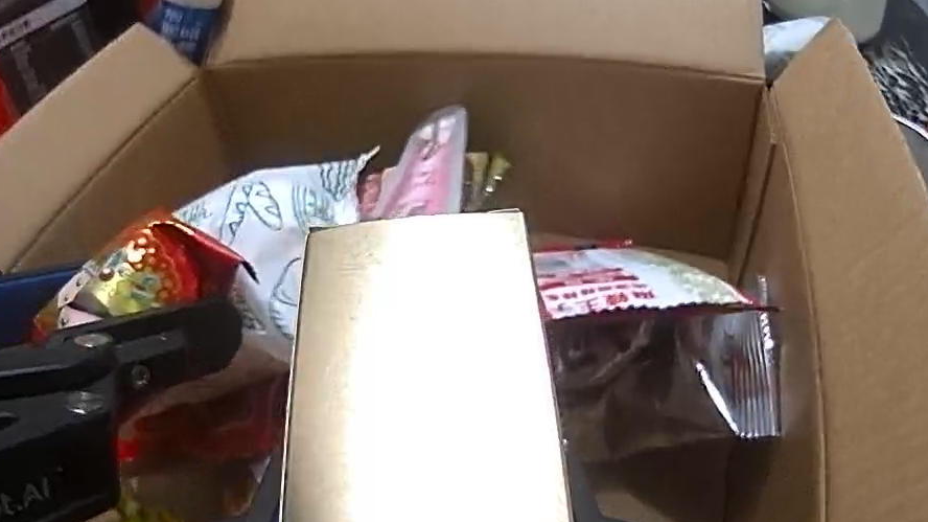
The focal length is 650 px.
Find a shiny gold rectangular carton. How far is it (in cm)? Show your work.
Position in the image: (430, 471)
Edge pixels: (281, 497), (569, 493)
Apparent span = sqrt((569 - 281)^2 + (497 - 493)^2) = 288 px
True span ≈ 4.4 cm
Depth = focal length * true span / apparent span = 650 * 4.4 / 288 = 9.9 cm
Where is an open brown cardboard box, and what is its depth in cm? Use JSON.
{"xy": [900, 377], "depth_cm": 9.0}
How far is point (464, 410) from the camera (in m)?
0.10
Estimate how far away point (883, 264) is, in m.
0.10
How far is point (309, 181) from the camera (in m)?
0.21
